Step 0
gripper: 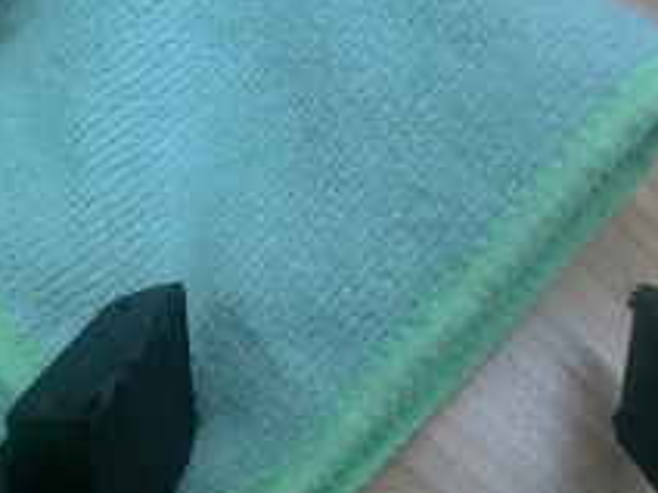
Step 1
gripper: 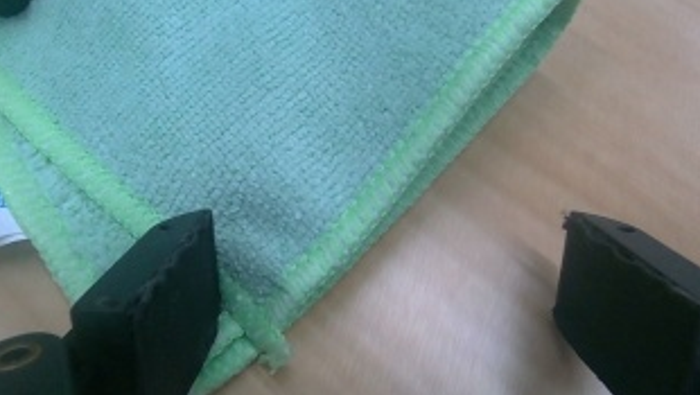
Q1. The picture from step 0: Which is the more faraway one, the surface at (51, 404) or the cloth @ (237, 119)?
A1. cloth @ (237, 119)

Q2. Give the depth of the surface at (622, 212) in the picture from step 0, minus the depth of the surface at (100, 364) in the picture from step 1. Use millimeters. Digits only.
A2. 63

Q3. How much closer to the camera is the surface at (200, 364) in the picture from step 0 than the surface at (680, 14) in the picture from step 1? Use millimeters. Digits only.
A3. 50

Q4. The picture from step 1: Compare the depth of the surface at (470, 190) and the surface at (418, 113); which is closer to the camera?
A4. surface at (418, 113)

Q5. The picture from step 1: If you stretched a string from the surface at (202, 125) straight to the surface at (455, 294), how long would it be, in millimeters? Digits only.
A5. 63

